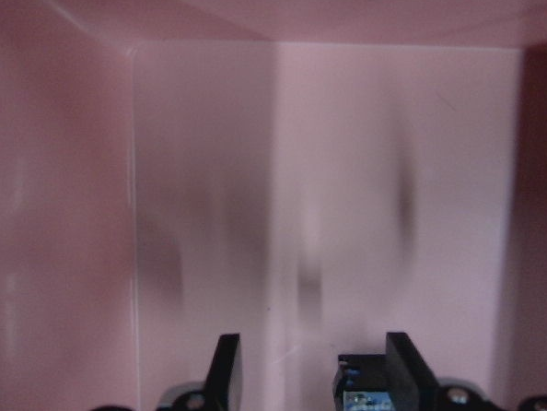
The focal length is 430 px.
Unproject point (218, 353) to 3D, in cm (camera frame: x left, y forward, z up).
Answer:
(1.8, 14.0, -4.8)

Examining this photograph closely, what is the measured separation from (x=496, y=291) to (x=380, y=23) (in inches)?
4.58

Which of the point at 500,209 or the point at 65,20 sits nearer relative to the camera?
the point at 65,20

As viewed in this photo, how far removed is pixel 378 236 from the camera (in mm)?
174

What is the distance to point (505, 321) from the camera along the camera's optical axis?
6.94 inches

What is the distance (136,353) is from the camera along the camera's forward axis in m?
0.183

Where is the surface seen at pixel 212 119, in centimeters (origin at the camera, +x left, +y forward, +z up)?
(2.4, 17.0, 3.4)

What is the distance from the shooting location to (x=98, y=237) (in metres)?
0.159

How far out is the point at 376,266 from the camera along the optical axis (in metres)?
0.176

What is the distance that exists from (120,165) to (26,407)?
8.7 centimetres

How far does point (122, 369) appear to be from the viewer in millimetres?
178

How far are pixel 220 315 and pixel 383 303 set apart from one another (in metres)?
0.068

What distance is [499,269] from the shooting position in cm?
17.4

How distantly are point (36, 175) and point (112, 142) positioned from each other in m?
0.038

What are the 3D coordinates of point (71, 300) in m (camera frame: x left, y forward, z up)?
(0.070, 0.149, -0.033)

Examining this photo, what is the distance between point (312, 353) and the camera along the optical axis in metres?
0.181

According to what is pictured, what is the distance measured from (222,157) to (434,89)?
0.288ft

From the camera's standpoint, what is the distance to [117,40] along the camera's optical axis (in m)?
0.158

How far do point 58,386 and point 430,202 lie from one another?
5.99 inches

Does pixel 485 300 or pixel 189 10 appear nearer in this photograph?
pixel 189 10

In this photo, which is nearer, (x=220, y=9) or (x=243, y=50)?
(x=220, y=9)
